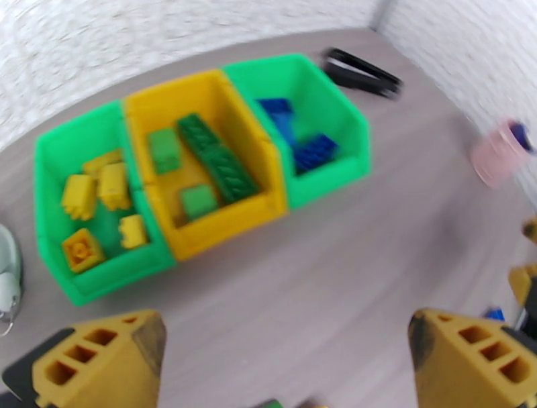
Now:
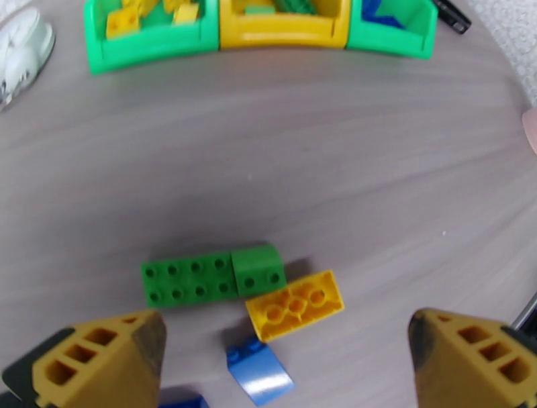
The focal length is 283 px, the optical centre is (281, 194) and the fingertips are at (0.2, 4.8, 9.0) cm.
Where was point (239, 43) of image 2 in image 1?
[193, 252]
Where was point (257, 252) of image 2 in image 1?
out of view
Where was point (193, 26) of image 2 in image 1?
[147, 253]
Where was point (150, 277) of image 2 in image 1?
out of view
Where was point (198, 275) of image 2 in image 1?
out of view
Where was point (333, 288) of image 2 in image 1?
out of view
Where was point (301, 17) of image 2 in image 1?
[241, 204]
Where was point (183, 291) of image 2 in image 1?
out of view
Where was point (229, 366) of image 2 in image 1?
out of view
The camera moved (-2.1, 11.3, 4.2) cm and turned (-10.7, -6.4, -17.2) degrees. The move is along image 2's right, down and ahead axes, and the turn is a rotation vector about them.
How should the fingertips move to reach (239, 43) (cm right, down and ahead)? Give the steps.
In image 1: (193, 252)
Lens distortion: too large to triangulate
Depth: about 21.2 cm
Right of the camera: about -3.6 cm
Down from the camera: about -12.9 cm
Offset = (right, down, depth) - fingertips = (-3.6, -12.9, 21.2) - (0.2, 4.8, 9.0) = (-3.8, -17.7, 12.2) cm
Between the fingers? no
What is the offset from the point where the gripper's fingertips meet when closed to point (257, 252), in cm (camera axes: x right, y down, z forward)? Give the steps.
In image 1: out of view, so can't triangulate
Depth: about 18.6 cm
Right of the camera = (x - centre x) * depth / focal length = (257 - 281) * 18.6 / 283 = -1.6 cm
Down from the camera = (y - centre y) * depth / focal length = (252 - 194) * 18.6 / 283 = 3.8 cm
Offset = (right, down, depth) - fingertips = (-1.6, 3.8, 18.6) - (0.2, 4.8, 9.0) = (-1.8, -1.0, 9.6) cm
Between the fingers? no
